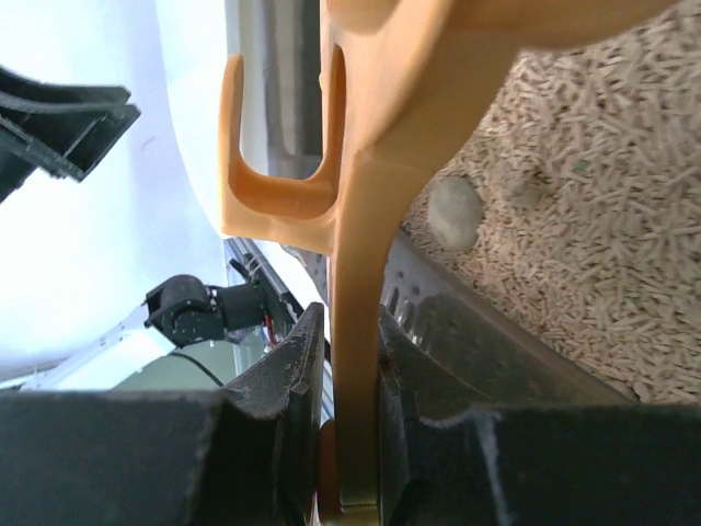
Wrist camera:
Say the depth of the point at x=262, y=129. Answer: 20.8 cm
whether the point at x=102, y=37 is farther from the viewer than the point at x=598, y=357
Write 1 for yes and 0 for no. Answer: 1
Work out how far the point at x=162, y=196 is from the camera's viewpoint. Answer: 78.5 cm
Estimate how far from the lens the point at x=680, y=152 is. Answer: 10.5 cm
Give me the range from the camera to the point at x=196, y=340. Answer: 55.3 cm
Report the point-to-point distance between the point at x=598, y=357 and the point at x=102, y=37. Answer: 77.8 cm
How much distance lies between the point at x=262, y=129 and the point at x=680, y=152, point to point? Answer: 16.7 cm
